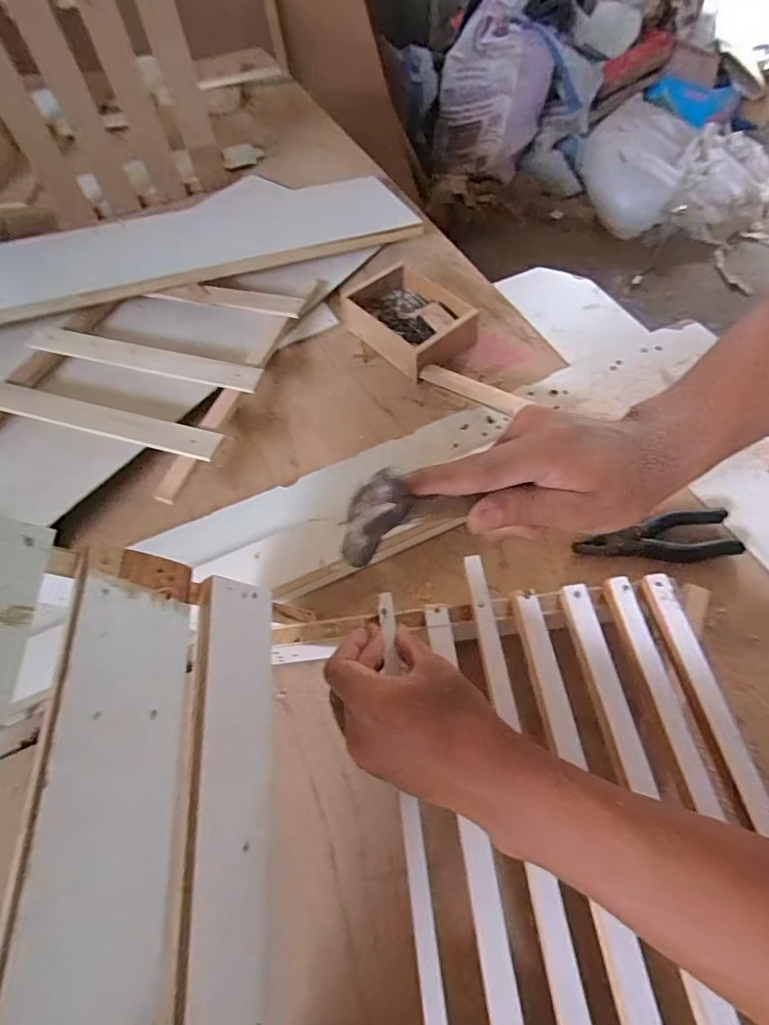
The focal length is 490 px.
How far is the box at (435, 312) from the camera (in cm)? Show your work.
Edge pixels: (361, 284), (461, 356)
True size ≈ 15.7 cm
Size in the image = √((461 − 361)² + (356 − 284)²) = 123 px
Depth = focal length × true size / size in the image = 490 × 15.7 / 123 = 62.5 cm
